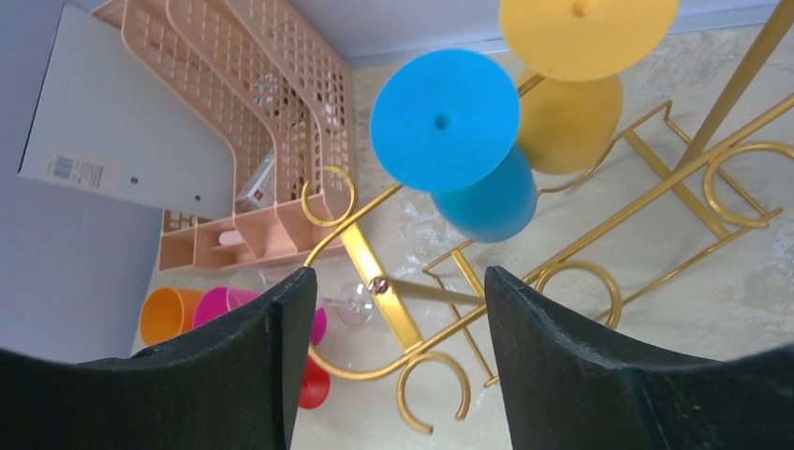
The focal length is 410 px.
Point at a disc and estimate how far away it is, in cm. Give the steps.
Location: (577, 39)
Opposite edges: (505, 40), (660, 40)
Apparent size = 660 - 505 = 155 px
Actual size ~ 6.5 cm
Depth = focal length * actual size / apparent size = 410 * 6.5 / 155 = 17.2 cm
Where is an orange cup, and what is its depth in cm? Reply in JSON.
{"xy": [169, 305], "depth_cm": 55.1}
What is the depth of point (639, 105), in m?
0.488
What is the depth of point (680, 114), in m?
0.468
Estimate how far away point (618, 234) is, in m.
0.467
